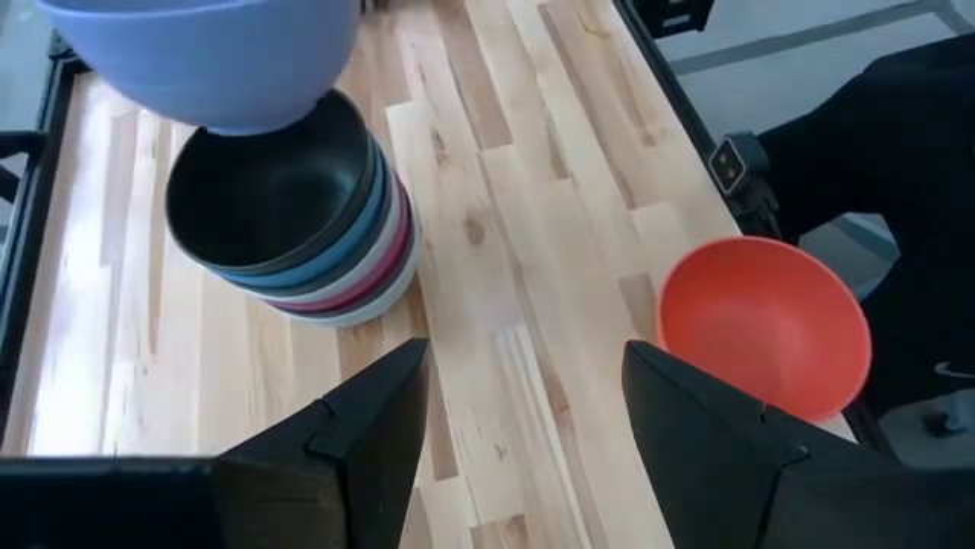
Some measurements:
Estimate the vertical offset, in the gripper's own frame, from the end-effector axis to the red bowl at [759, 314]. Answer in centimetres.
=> 12.1 cm down.
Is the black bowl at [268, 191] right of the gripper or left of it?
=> Left.
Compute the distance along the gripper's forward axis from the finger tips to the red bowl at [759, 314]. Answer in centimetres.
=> Roughly 30.0 cm.
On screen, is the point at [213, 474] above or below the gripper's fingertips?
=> Below.
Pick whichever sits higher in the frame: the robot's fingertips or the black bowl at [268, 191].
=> The black bowl at [268, 191].
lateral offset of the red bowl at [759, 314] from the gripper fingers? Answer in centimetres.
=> 22.5 cm to the right.
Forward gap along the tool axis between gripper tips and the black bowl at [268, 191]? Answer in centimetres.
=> Roughly 28.5 cm.
